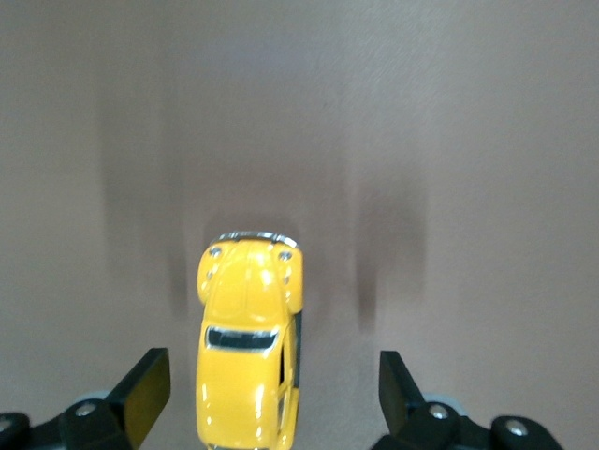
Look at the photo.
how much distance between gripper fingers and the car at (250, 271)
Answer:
Approximately 0.044m.
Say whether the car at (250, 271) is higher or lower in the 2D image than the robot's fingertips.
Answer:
Higher.
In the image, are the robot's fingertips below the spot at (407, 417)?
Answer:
No.
